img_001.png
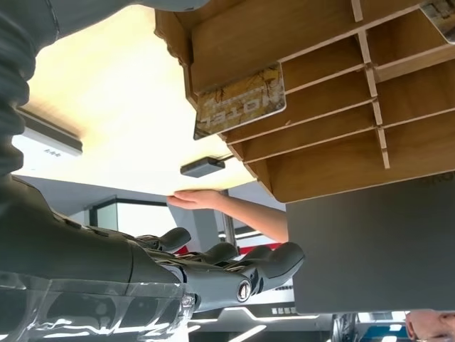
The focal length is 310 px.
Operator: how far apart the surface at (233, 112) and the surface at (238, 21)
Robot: 6.4cm
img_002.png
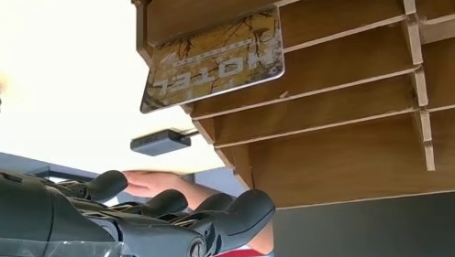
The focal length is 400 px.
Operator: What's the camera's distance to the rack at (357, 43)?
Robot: 18.3cm
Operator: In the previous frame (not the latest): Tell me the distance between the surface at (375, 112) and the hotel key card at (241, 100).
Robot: 9.2cm
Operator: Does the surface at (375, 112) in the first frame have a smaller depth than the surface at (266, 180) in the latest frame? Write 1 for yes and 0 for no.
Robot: 1
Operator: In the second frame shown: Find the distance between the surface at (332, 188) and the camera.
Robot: 24.1cm
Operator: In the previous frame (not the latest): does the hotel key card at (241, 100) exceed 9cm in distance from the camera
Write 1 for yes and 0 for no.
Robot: 1
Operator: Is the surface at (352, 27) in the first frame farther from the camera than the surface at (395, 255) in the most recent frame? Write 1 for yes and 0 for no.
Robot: 0
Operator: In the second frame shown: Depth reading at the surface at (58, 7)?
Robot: 25.6cm
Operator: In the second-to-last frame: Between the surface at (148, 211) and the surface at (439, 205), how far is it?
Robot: 390.7cm
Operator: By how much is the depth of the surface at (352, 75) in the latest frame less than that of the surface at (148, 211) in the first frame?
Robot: 378.9cm
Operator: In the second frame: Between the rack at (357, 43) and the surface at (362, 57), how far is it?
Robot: 0.8cm
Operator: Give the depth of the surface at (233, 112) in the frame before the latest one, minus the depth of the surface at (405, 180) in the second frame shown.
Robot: -6.2cm
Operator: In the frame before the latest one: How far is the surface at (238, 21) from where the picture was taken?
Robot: 18.9cm
